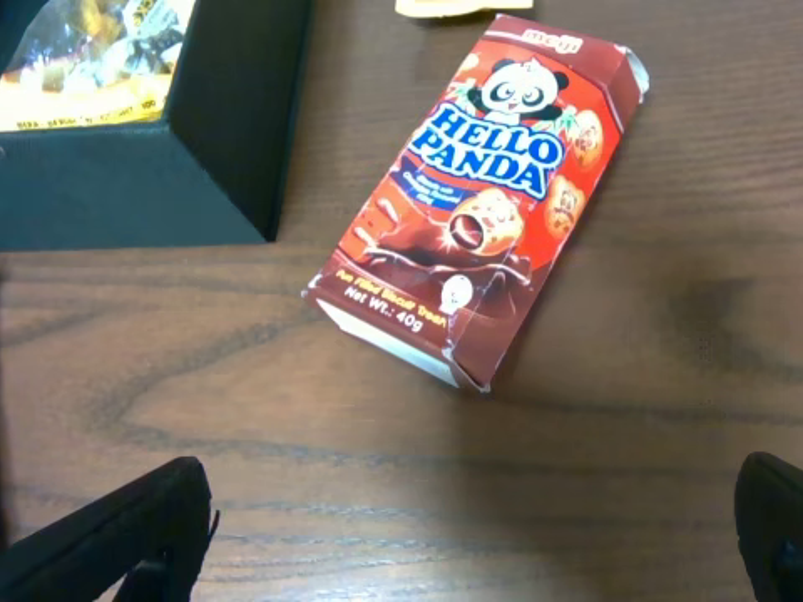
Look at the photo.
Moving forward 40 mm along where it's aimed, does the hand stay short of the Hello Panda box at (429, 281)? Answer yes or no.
Yes

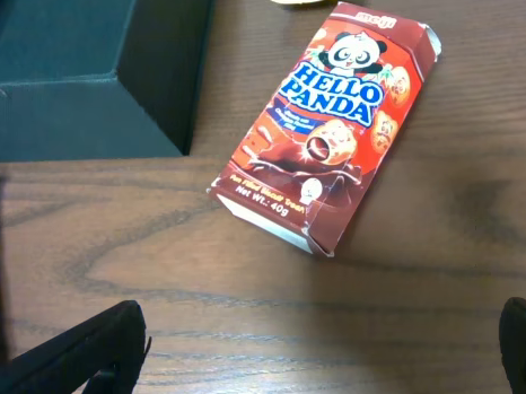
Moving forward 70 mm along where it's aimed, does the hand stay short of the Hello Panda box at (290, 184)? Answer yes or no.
Yes

